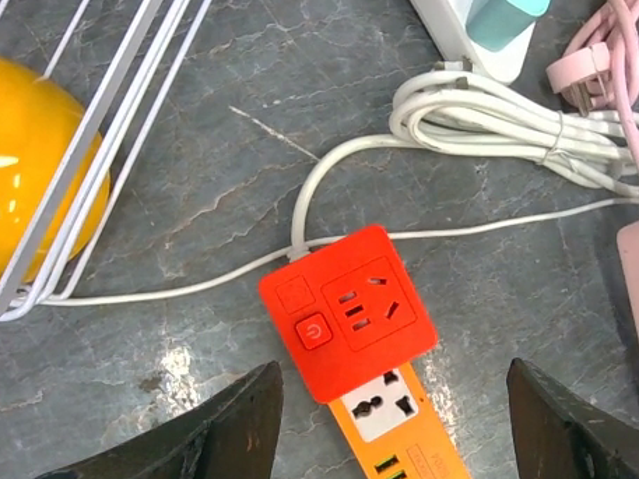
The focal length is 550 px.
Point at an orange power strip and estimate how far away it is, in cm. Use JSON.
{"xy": [400, 443], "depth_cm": 29.2}
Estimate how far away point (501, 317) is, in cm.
34.1
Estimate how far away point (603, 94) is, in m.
0.326
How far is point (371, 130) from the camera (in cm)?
32.9
